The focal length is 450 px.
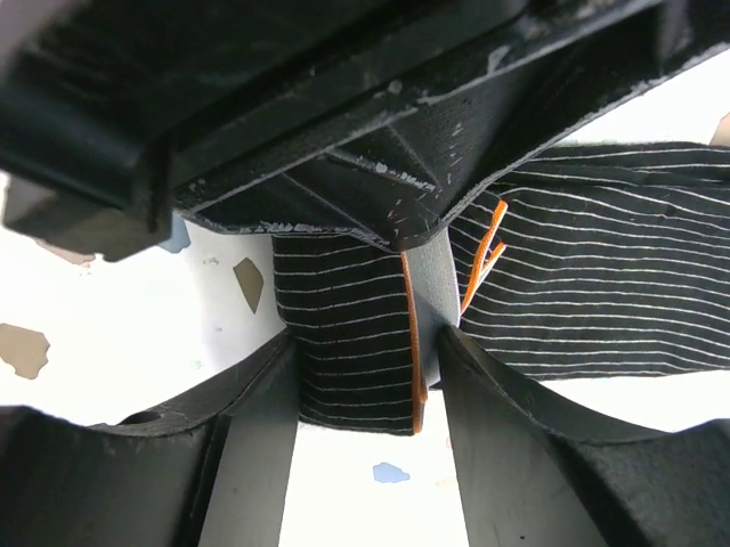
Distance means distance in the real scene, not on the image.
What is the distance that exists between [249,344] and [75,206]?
12.0 centimetres

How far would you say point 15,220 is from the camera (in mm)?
35

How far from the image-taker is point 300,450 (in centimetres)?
17.4

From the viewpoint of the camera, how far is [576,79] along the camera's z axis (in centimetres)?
6.2

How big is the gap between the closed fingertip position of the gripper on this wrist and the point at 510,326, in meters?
0.050

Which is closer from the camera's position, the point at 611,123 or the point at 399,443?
the point at 611,123

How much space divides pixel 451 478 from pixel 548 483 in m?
0.159

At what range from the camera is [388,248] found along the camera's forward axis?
4.63 inches

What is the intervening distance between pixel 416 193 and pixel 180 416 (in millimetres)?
61

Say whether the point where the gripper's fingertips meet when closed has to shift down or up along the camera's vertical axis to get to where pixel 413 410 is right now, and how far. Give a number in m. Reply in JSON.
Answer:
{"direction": "down", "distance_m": 0.019}

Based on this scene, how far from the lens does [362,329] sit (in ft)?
0.412

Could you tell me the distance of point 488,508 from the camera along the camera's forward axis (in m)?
0.083

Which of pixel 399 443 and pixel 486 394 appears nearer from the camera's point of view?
pixel 486 394

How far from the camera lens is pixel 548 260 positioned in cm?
14.9

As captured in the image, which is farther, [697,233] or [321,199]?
[697,233]

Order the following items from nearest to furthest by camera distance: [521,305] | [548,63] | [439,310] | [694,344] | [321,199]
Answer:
[548,63] < [321,199] < [439,310] < [521,305] < [694,344]

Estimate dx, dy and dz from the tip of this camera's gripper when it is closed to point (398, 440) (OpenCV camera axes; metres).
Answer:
(0.011, 0.048, 0.034)

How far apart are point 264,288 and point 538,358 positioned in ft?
0.336

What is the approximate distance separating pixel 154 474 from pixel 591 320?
15.7cm

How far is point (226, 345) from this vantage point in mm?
147

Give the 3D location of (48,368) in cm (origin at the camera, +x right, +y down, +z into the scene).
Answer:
(-10.0, 2.7, 13.6)

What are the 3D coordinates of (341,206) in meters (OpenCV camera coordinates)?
(-0.007, -0.015, 0.092)

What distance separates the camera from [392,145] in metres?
0.071

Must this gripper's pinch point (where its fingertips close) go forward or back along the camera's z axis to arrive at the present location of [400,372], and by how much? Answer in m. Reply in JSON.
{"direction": "back", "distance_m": 0.023}

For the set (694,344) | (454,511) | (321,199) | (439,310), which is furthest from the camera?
(454,511)

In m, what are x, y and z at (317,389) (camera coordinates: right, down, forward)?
(-0.017, 0.032, 0.132)
